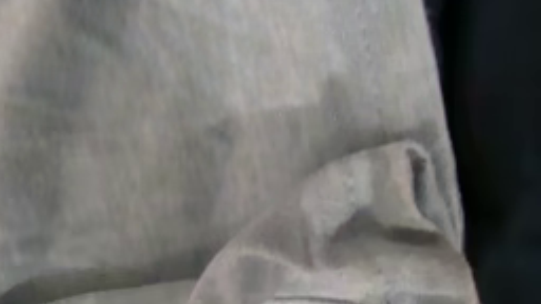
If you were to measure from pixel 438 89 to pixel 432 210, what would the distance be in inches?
0.88

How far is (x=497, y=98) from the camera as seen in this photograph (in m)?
0.13

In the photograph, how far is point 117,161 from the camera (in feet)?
0.53

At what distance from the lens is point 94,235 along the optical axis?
160 mm

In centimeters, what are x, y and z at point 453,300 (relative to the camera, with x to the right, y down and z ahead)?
(3.3, 2.6, 12.0)

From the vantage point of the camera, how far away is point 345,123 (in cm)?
14.7

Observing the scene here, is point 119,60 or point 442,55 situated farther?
point 119,60

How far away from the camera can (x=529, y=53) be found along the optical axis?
124 millimetres

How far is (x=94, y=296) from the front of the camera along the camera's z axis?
15.6 cm

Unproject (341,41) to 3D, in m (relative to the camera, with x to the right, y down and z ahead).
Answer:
(0.015, -0.023, 0.146)

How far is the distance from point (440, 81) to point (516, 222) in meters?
0.03

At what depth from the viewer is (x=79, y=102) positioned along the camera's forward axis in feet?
0.53

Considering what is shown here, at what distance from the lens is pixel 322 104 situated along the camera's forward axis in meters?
0.15

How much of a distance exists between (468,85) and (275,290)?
0.05m

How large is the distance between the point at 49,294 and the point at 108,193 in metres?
0.03

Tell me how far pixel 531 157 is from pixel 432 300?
0.03m

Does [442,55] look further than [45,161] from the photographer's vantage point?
No

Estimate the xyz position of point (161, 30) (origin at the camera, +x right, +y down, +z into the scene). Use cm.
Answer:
(-2.5, -2.7, 16.0)

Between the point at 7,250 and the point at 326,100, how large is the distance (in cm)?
8.3

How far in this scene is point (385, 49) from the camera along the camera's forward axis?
0.448ft
